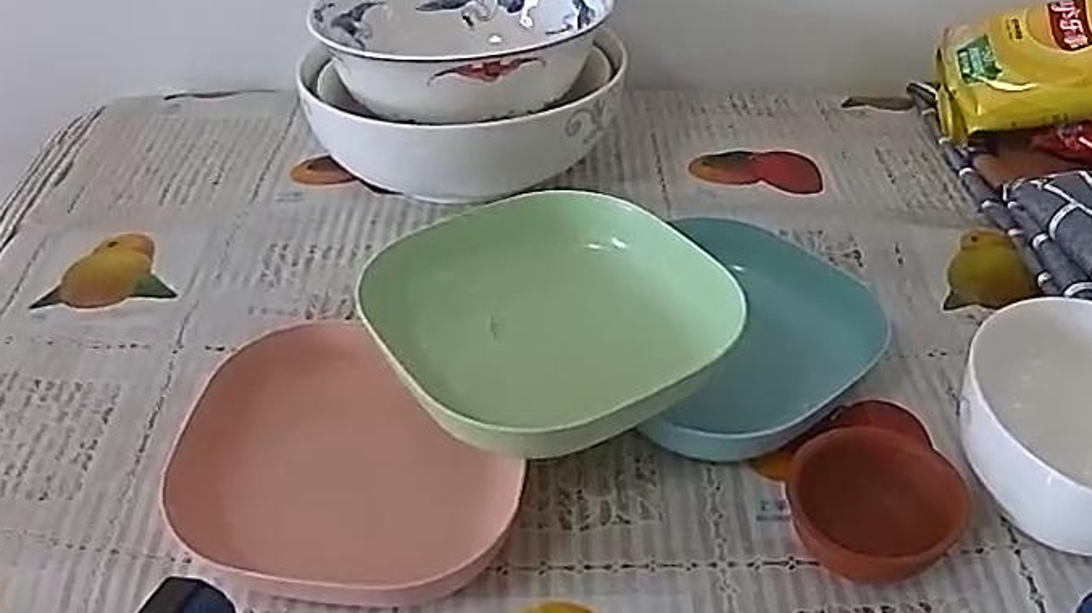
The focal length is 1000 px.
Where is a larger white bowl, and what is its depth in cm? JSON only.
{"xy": [445, 163], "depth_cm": 51.3}
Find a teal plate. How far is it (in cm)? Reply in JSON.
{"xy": [813, 337], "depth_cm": 47.4}
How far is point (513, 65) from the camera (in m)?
0.506
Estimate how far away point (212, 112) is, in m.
0.643
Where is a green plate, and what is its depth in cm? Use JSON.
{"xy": [544, 323], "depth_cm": 42.7}
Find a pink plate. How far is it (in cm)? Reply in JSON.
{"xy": [312, 483], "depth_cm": 37.8}
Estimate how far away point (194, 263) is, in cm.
50.1
